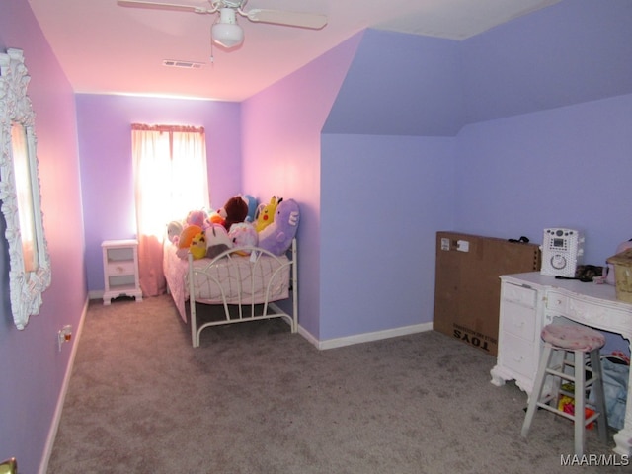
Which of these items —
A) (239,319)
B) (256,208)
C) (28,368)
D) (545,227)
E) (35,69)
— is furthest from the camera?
(256,208)

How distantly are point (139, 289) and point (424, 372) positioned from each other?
3.24 meters

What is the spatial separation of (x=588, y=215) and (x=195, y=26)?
2657 mm

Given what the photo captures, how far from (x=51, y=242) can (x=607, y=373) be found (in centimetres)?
326

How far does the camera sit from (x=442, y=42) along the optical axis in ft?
9.43

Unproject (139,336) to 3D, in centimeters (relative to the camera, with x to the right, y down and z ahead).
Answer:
(-150, 85, 376)

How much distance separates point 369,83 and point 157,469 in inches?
101

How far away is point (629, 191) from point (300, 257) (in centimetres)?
235

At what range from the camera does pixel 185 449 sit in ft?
7.29

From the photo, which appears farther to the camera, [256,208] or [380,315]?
[256,208]

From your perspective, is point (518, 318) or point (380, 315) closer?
point (518, 318)

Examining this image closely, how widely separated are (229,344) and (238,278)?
0.53m

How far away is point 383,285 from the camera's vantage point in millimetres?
3656

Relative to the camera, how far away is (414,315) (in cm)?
382

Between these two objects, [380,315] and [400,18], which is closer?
[400,18]

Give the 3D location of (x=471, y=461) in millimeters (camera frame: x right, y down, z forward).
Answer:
(750, 1084, 2127)

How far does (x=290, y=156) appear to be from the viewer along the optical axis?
3883mm

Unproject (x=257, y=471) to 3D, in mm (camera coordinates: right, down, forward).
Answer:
(-276, 1100, 2068)

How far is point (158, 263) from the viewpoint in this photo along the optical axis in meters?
5.05

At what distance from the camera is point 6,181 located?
1481 mm

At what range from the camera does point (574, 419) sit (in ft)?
7.18

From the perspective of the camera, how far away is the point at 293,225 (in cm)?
366

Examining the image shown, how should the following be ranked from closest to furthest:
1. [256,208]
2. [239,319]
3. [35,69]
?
[35,69] → [239,319] → [256,208]
